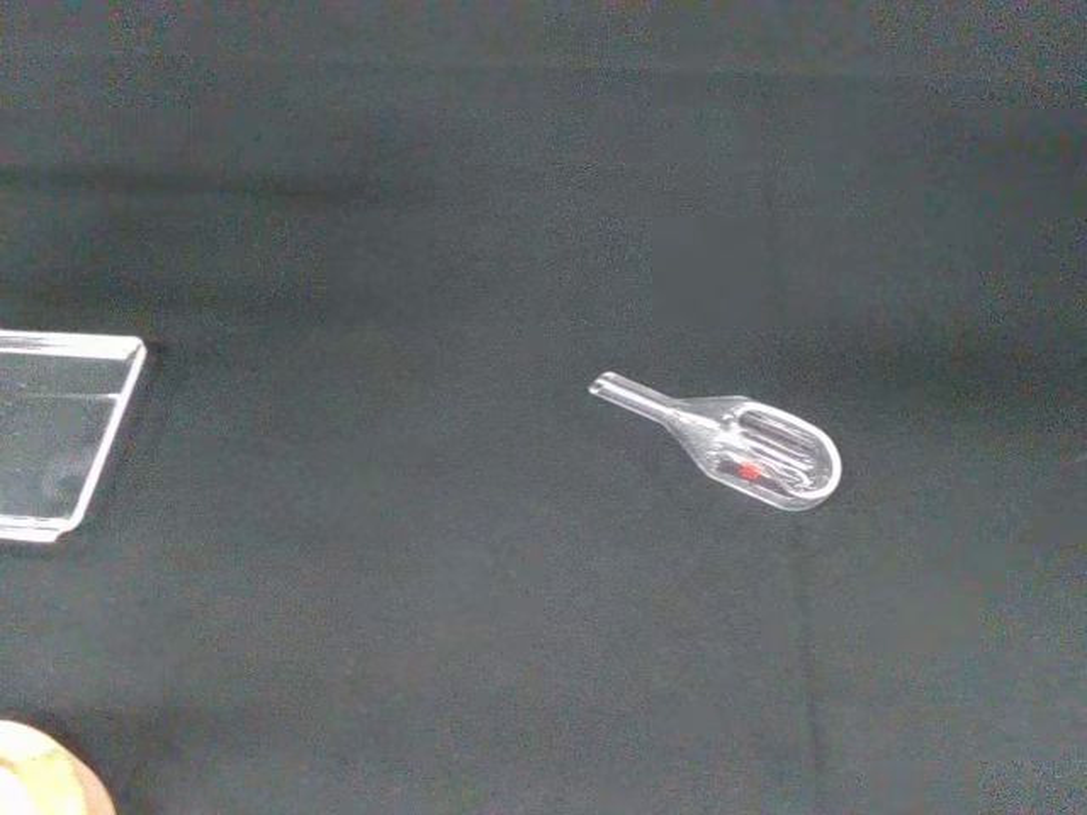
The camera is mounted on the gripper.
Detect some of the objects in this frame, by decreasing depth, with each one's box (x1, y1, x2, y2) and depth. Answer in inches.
clear plastic tray: [0, 331, 146, 543], 17.5 in
clear plastic scoop: [589, 374, 841, 511], 16.6 in
light wooden round object: [0, 722, 115, 815], 12.7 in

